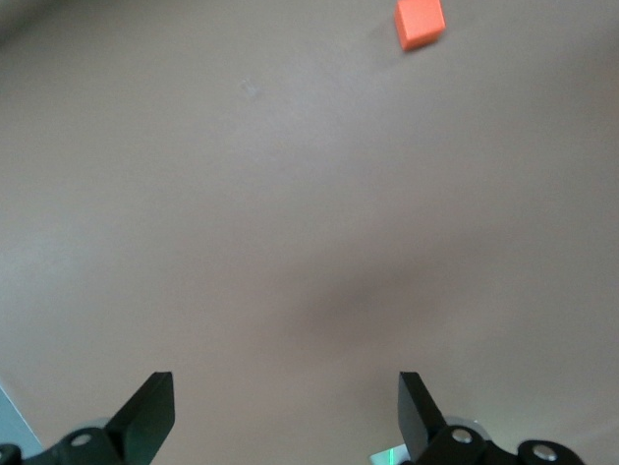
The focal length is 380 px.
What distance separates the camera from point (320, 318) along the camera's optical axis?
62.3 cm

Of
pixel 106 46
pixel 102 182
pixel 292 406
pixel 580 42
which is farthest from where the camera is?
pixel 292 406

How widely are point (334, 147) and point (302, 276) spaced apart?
0.680 feet

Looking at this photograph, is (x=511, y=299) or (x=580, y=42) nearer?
(x=580, y=42)

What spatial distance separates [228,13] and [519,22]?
39.8 cm

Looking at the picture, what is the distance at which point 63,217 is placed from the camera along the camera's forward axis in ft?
2.075

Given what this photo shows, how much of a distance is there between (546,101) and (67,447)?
624 mm

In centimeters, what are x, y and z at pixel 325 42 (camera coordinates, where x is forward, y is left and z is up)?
(53.6, -2.3, 26.7)

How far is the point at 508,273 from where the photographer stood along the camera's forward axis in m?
0.577

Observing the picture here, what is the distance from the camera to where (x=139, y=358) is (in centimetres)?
67.5

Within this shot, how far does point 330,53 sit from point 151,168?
1.059 ft

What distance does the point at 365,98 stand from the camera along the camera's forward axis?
0.546 metres

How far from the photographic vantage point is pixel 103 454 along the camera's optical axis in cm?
9.8

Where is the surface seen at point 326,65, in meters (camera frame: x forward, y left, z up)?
(0.542, -0.024, 0.237)

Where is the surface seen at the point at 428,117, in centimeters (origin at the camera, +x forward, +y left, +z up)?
(54.2, -17.0, 16.4)

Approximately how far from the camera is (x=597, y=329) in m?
0.580

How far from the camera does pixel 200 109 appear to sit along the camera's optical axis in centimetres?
57.2

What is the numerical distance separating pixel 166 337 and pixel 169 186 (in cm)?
26.4

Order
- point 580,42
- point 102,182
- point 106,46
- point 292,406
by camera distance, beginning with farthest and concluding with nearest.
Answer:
point 292,406, point 102,182, point 106,46, point 580,42

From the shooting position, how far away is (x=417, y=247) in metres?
0.583

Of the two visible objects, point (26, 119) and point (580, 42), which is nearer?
point (580, 42)

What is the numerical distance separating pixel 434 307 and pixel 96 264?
565mm
